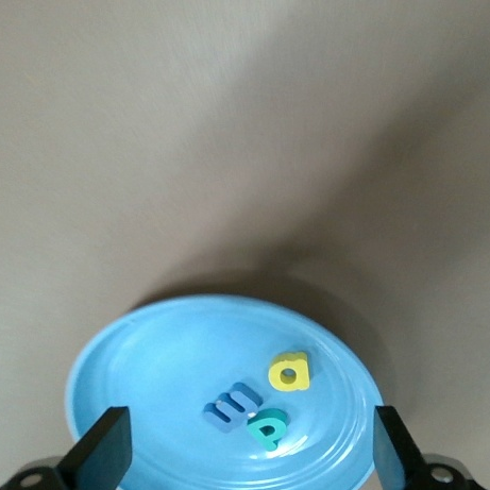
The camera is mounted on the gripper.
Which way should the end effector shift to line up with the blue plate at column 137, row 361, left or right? left
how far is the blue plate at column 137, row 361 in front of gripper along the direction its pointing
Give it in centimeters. 9.3 cm
